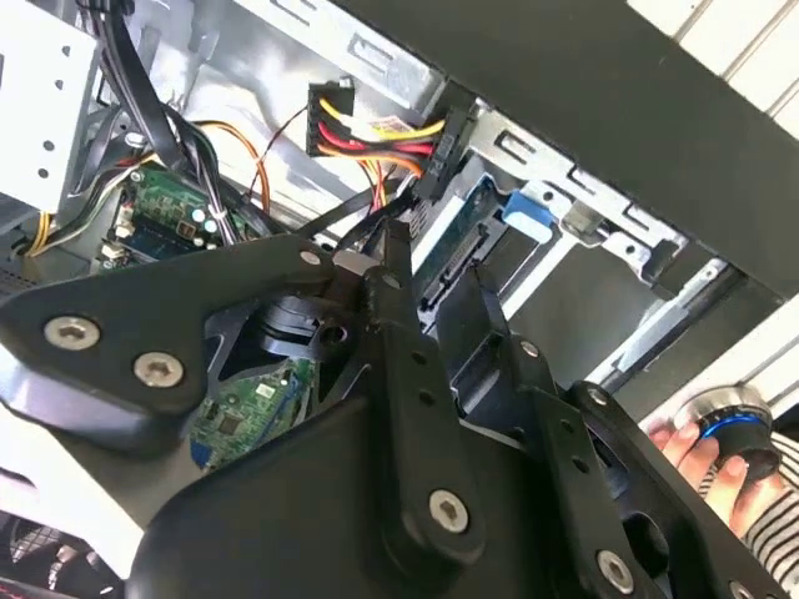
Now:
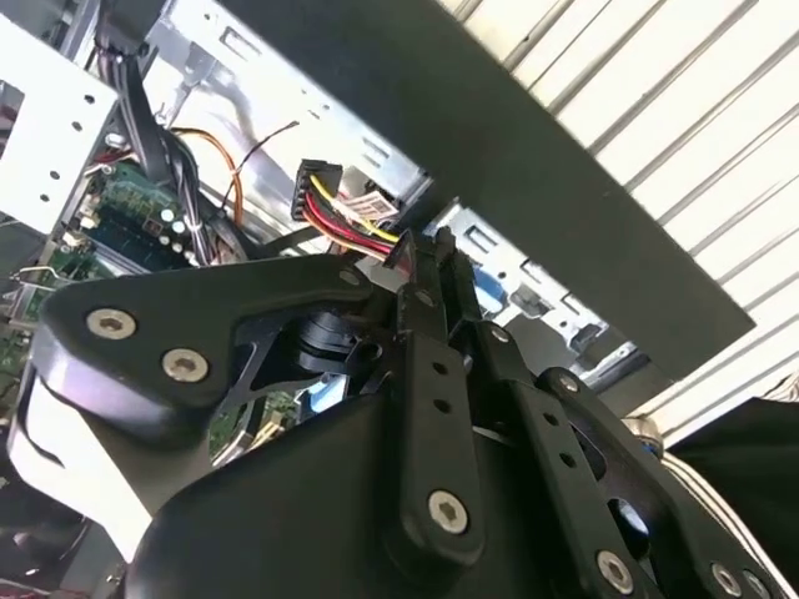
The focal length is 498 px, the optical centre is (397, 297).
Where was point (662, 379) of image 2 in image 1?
[767, 300]
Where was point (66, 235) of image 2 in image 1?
[105, 247]
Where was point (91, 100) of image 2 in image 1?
[69, 51]
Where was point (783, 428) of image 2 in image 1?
out of view
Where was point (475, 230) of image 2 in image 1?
[507, 136]
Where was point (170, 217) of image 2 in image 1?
[201, 217]
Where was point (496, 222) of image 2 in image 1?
[528, 124]
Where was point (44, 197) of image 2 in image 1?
[42, 173]
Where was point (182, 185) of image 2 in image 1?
[201, 171]
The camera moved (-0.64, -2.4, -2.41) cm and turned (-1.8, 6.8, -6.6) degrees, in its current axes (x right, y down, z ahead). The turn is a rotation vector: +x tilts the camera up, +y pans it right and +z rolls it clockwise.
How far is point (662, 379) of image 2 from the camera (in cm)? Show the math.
Match in image 1: (767, 300)
Lens distortion: small
Without the rotation = (767, 300) rotated by (1.8, -6.8, 6.6) degrees = (681, 321)
Disparity in y = 321 − 379 = -58 px
Pixels from centre = 321 − 297 = 24 px
Depth = (focal length × move down − pixels from centre × move ahead) ÷ disparity = (498 × (-2.4) − 24 × (-2.41)) ÷ (-58) = (-1195.2 − (-57.84)) ÷ (-58) = -1137.36 ÷ (-58) = 19.6 cm
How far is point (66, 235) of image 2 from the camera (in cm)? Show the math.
Match in image 1: (105, 247)
Lens distortion: small
Without the rotation = (105, 247) rotated by (1.8, -6.8, 6.6) degrees = (27, 187)
Disparity in y = 187 − 235 = -48 px
Pixels from centre = 187 − 297 = -110 px
Depth = (focal length × move down − pixels from centre × move ahead) ÷ disparity = (498 × (-2.4) − (-110) × (-2.41)) ÷ (-48) = (-1195.2 − 265.1) ÷ (-48) = -1460.3 ÷ (-48) = 30.4 cm
